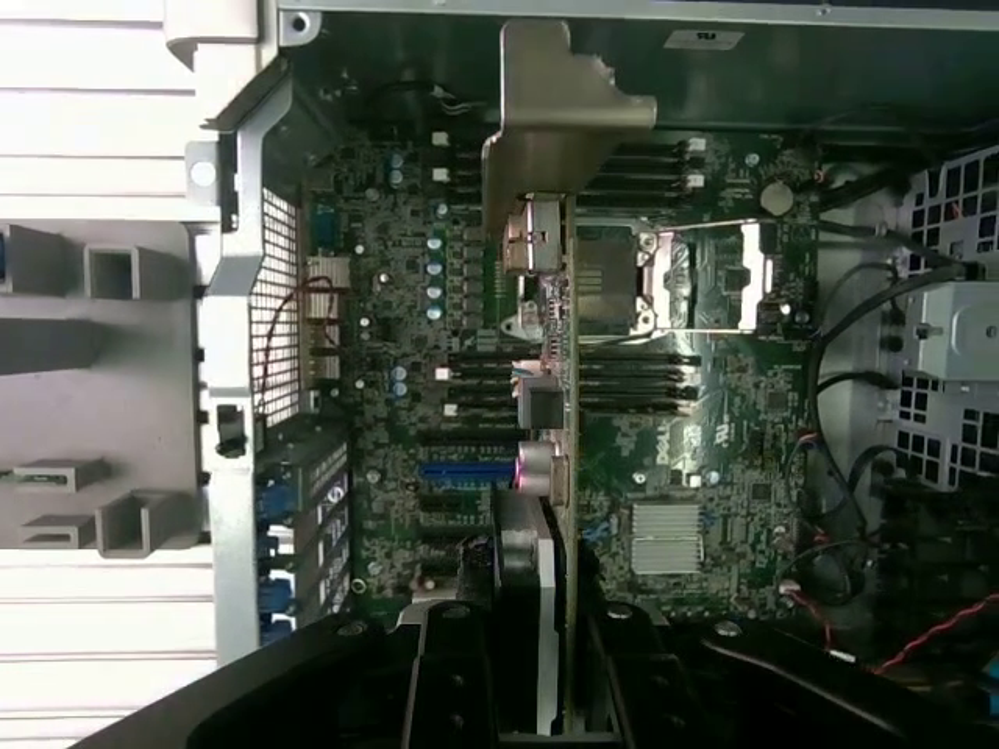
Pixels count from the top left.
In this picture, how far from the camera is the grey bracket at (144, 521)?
The depth is 35.2cm.
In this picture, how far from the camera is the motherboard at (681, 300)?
The depth is 37.1cm.
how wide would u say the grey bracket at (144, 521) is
Approximately 5.8cm.
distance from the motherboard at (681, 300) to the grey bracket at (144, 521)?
Estimated: 34.1cm.
